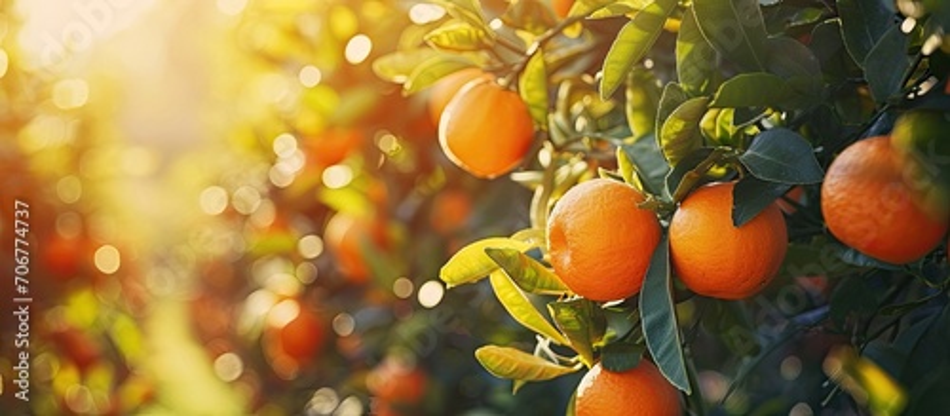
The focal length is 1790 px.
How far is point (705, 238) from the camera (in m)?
1.016
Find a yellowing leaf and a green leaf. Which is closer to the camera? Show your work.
Yellowing leaf: at (519, 365), depth ≈ 111.9 cm
Green leaf: at (662, 320), depth ≈ 101.5 cm
Compare the depths: 101.5 < 111.9
Closer: green leaf
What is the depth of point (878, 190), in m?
0.983
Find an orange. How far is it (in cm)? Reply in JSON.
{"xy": [603, 240], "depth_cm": 103.5}
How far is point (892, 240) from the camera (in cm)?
98.5
